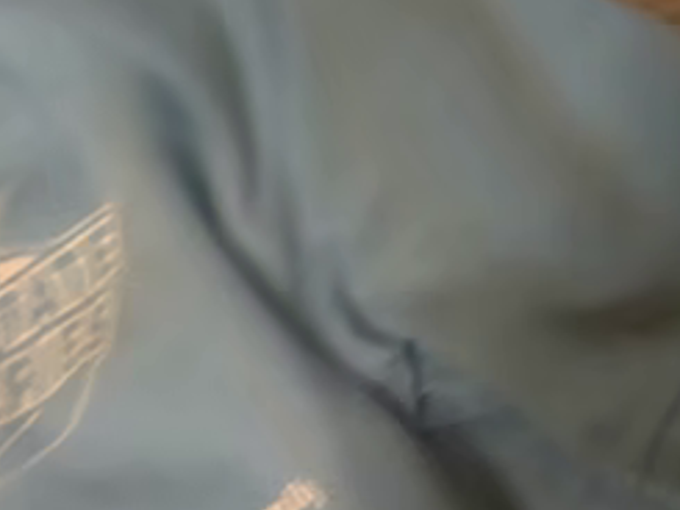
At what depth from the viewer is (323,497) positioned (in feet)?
0.69

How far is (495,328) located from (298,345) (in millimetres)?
47

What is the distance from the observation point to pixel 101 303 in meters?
0.23

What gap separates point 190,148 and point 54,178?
0.04 metres

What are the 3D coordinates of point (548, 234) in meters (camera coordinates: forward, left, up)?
(0.192, -0.045, 0.004)

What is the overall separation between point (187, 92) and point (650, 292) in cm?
11.5

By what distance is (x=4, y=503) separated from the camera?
242mm

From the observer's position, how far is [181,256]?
0.22m

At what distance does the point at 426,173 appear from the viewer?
0.20m

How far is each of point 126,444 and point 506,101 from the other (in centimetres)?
12.6

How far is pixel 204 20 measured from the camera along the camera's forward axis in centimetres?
21.6

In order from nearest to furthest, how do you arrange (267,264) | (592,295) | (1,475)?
(592,295), (267,264), (1,475)

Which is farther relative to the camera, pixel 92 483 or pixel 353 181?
pixel 92 483

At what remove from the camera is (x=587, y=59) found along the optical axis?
18.8 cm

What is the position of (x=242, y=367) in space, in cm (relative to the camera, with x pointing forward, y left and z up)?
(21.7, 2.3, -2.7)

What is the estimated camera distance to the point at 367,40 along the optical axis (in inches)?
8.01

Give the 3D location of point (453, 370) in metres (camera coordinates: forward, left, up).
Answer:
(0.200, -0.026, -0.026)

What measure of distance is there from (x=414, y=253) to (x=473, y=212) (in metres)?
0.02

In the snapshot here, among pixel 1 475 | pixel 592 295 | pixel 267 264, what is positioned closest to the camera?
pixel 592 295

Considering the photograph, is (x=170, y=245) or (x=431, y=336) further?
(x=170, y=245)

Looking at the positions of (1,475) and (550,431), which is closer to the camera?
(550,431)

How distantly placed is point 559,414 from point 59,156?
0.14 m

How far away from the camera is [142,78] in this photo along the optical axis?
0.22 metres
